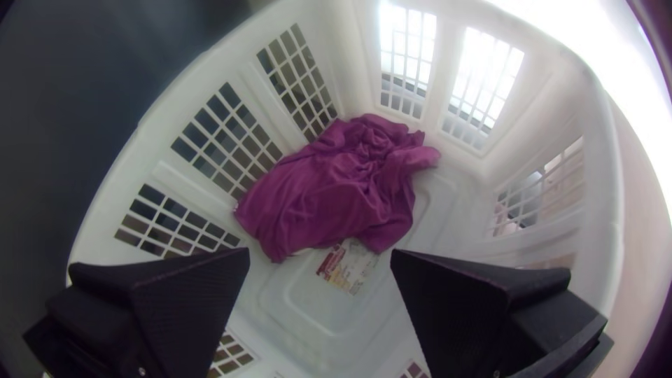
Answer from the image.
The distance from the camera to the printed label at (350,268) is 30.9cm.
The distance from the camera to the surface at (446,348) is 6.0cm.
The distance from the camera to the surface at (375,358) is 25.3cm.
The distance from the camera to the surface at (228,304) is 8.6cm.
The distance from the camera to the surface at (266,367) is 23.4cm.
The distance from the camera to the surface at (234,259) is 9.2cm.
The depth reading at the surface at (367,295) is 29.2cm.
